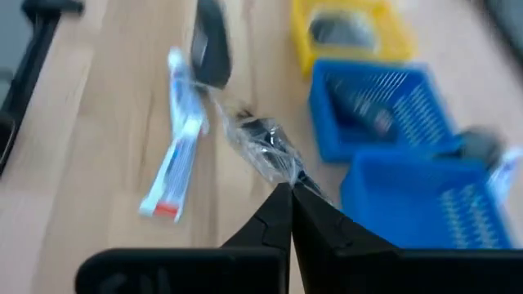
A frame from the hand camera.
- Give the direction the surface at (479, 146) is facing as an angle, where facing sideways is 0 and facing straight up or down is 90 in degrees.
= 85
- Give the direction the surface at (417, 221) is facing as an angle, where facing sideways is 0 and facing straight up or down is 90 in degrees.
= 88
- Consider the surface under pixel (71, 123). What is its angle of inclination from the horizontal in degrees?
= 0
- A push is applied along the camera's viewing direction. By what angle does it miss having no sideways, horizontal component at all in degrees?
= 29
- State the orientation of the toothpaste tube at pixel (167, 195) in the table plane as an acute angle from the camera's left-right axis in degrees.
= 89
